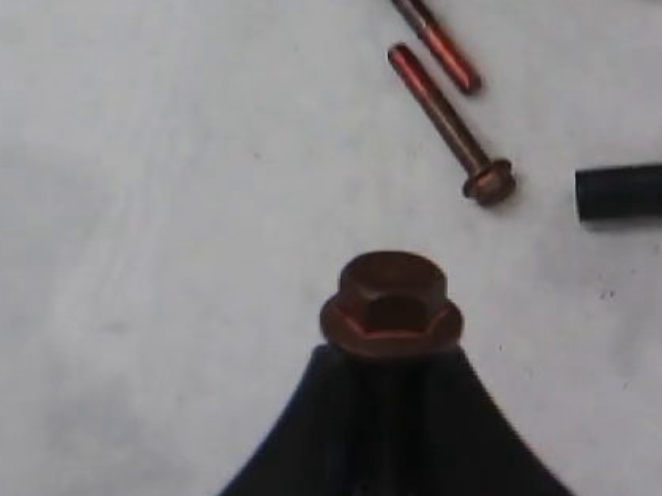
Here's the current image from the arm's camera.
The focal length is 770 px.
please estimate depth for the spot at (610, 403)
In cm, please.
approximately 26.2 centimeters
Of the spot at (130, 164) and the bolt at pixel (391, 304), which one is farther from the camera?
the spot at (130, 164)
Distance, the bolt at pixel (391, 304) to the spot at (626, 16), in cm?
approximately 22.1 centimeters
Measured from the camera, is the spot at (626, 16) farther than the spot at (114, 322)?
no
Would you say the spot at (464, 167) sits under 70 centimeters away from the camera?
yes
